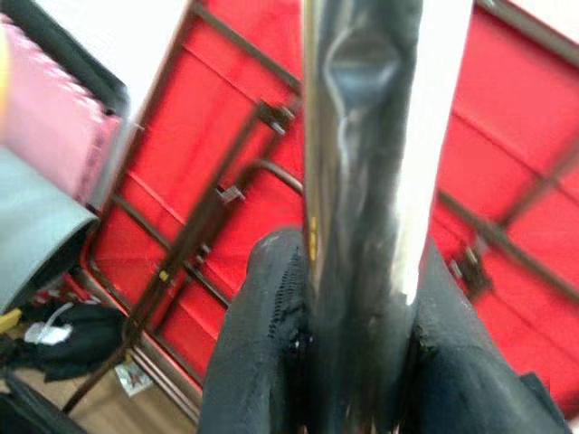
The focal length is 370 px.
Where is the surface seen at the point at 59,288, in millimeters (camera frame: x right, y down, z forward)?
(-614, 200, 974)

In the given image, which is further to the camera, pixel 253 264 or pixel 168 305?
pixel 168 305

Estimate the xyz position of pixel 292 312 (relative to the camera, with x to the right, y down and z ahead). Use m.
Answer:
(0.000, 0.017, 0.063)

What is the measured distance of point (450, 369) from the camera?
0.181ft

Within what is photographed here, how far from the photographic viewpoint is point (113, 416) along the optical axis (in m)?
0.940

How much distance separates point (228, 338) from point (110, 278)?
100.2cm

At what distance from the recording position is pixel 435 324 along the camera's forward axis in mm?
61

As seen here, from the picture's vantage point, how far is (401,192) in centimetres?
5.7

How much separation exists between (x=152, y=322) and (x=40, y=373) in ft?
1.097

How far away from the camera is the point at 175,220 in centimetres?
84.5

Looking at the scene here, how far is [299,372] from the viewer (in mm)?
62

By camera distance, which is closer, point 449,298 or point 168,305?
point 449,298

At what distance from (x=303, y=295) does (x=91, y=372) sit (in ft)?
3.722

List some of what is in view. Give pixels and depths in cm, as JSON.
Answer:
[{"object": "silver pole", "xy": [362, 136], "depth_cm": 5.4}]

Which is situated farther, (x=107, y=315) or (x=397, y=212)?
(x=107, y=315)

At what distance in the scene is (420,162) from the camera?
0.056 meters

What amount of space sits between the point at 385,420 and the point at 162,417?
42.95 inches

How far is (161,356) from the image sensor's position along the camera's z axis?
3.012 ft
